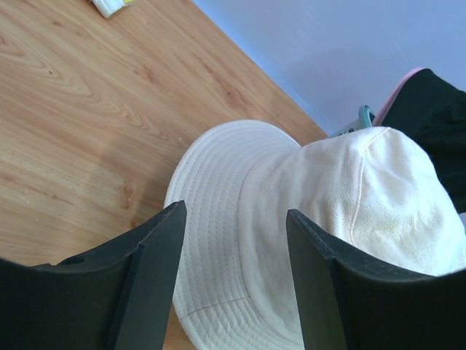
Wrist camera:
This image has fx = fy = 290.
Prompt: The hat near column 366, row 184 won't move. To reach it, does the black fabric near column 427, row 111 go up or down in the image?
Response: Down

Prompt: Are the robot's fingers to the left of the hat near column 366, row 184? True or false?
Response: True

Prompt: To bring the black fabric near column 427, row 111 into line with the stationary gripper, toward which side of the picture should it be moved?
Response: Left

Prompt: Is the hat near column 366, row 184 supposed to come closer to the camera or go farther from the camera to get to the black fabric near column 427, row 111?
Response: Farther

